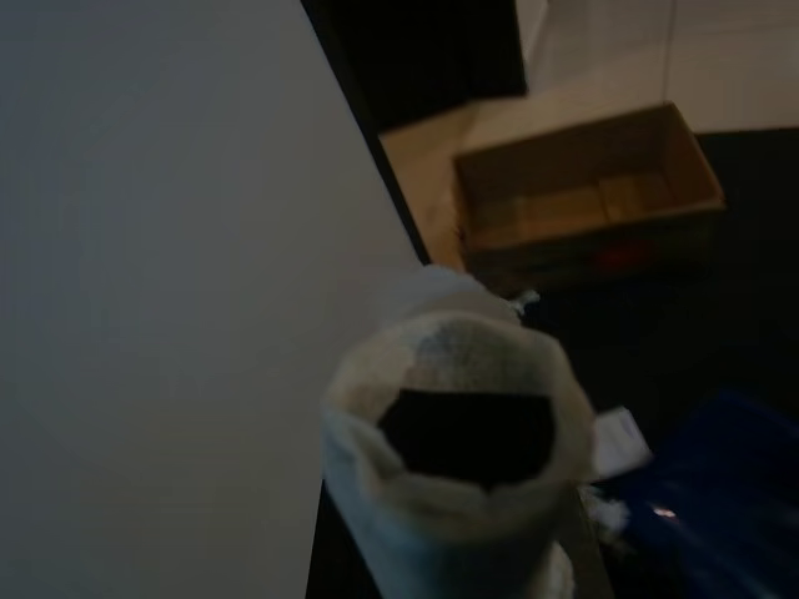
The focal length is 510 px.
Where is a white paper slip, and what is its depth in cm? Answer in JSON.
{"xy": [619, 443], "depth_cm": 78.5}
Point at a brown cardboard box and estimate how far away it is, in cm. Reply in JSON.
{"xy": [617, 196], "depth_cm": 109.8}
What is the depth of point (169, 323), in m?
0.419
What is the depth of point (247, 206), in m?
0.482
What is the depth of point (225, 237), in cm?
46.1
